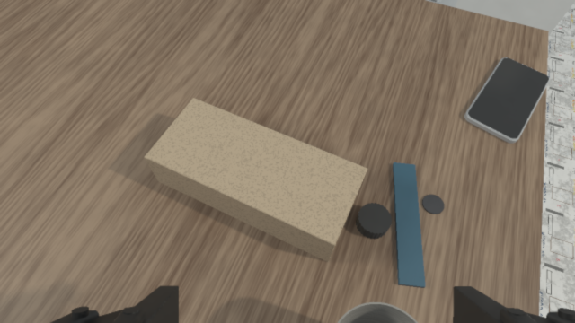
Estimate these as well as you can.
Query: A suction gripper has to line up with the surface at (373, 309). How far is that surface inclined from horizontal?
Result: about 84°
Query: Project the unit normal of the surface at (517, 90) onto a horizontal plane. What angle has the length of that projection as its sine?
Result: about 0°
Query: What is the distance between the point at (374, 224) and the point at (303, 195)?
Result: about 86mm
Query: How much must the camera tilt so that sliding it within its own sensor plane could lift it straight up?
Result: about 58°
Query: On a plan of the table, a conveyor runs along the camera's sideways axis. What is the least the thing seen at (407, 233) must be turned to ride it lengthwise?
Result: about 84°
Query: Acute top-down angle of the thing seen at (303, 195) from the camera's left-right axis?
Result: about 26°
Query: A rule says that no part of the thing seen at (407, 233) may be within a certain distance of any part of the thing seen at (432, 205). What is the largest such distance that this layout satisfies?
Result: about 6mm
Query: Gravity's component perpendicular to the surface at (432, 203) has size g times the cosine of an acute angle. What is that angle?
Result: about 0°
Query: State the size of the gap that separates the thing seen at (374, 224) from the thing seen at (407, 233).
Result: about 8mm
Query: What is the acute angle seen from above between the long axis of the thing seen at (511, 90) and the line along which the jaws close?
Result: about 53°
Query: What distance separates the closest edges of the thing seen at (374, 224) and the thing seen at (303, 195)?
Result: about 9mm
